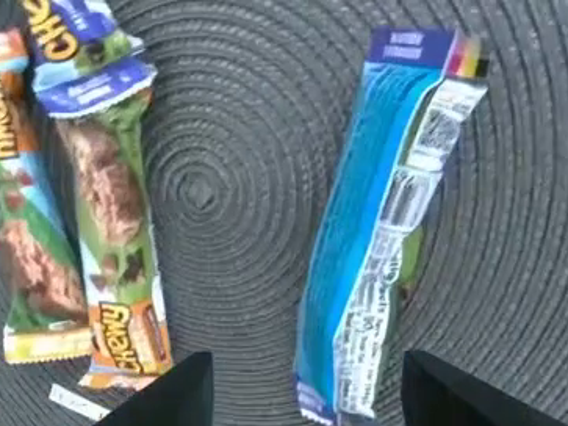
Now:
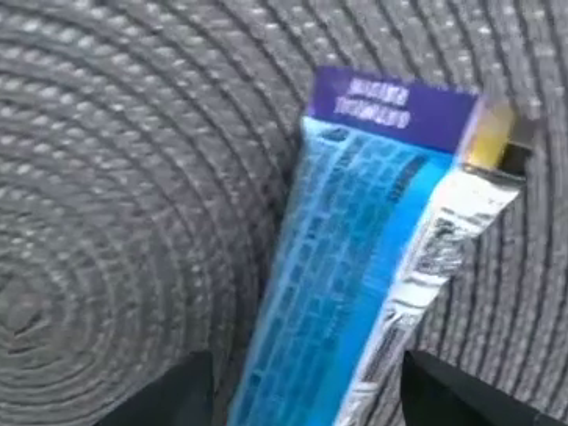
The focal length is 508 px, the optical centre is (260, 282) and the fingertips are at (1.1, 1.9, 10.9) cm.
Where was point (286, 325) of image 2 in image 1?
[343, 186]
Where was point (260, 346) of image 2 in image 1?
[330, 201]
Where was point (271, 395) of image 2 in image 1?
[337, 232]
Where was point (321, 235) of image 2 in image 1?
[363, 129]
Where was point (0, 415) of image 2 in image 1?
[188, 264]
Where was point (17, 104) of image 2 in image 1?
[206, 72]
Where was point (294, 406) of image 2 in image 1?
[346, 239]
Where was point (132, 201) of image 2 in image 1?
[266, 125]
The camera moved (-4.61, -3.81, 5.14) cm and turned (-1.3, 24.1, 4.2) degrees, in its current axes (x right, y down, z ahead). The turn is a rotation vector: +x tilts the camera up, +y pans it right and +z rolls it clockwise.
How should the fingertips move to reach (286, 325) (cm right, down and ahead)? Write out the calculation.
In image 1: (343, 186)
Lens distortion: small
Without the rotation = (343, 186) rotated by (1.3, -24.1, -4.2) degrees = (118, 173)
Disparity in x = 118 - 286 = -168 px
Pixels from centre = 118 - 260 = -142 px
Depth = (focal length * move right - pixels from centre * move ahead) / disparity = (508 * (-4.61) - (-142) * 5.14) / (-168) = (-2341.88 - (-729.88)) / (-168) = -1612 / (-168) = 9.6 cm
Right of the camera = (x - centre x) * depth / focal length = (286 - 260) * 9.6 / 508 = 0.5 cm
Down from the camera = (y - centre y) * depth / focal length = (325 - 282) * 9.6 / 508 = 0.8 cm
Offset = (right, down, depth) - fingertips = (0.5, 0.8, 9.6) - (1.1, 1.9, 10.9) = (-0.6, -1.1, -1.3) cm
Is that point where the fingertips would close? maybe
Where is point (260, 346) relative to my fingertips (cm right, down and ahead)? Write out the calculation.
In image 1: (330, 201)
Lens distortion: small
Without the rotation = (330, 201) rotated by (1.3, -24.1, -4.2) degrees = (105, 189)
Disparity in y = 189 - 346 = -157 px
Pixels from centre = 189 - 282 = -93 px
Depth = (focal length * move down - pixels from centre * move ahead) / disparity = (508 * (-3.81) - (-93) * 5.14) / (-157) = (-1935.48 - (-478.02)) / (-157) = -1457.46 / (-157) = 9.3 cm
Right of the camera = (x - centre x) * depth / focal length = (260 - 260) * 9.3 / 508 = 0.0 cm
Down from the camera = (y - centre y) * depth / focal length = (346 - 282) * 9.3 / 508 = 1.2 cm
Offset = (right, down, depth) - fingertips = (0.0, 1.2, 9.3) - (1.1, 1.9, 10.9) = (-1.1, -0.7, -1.6) cm
Is that point where the fingertips would close? maybe
